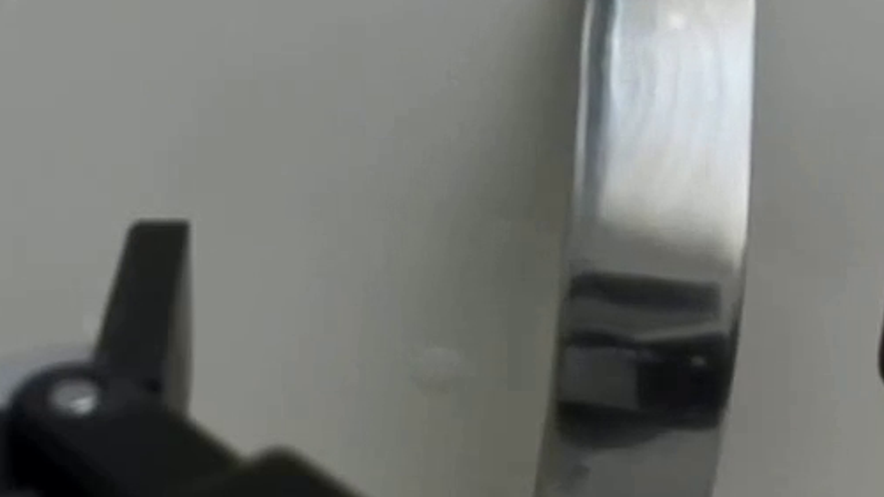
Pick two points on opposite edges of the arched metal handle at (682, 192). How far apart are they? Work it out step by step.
Actual size ≈ 2.0 cm
Opposite edges: (574, 181), (748, 199)
Size in the image = √((748 − 574)² + (199 − 181)²) = 175 px
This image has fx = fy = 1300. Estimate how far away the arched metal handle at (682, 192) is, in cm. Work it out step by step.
Depth = focal length × actual size / size in the image = 1300 × 2.0 / 175 = 14.9 cm
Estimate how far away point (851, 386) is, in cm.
18.1
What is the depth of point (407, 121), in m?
0.175
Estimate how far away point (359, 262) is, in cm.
17.9
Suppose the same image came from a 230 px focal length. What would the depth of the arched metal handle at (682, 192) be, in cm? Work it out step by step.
Depth = focal length × actual size / size in the image = 230 × 2.0 / 175 = 2.6 cm
